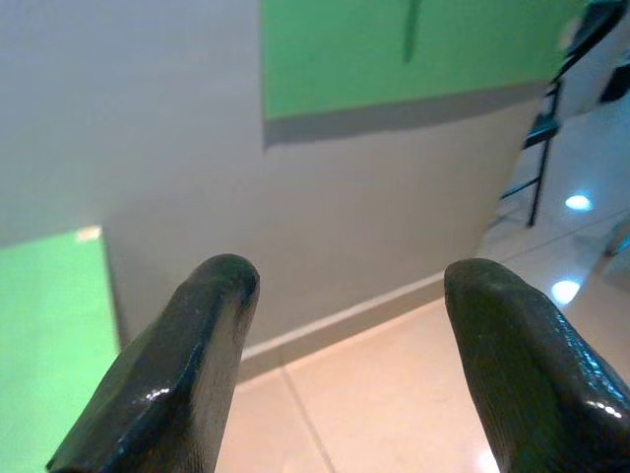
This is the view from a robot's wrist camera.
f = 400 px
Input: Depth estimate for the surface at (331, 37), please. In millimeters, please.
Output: 508
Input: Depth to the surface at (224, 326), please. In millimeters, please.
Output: 75
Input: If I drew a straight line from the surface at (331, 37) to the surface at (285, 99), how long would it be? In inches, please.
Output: 3.8
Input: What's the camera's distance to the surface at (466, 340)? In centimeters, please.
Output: 9.2
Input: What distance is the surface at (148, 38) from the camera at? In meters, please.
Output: 0.428
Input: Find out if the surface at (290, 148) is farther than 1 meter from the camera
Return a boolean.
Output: false
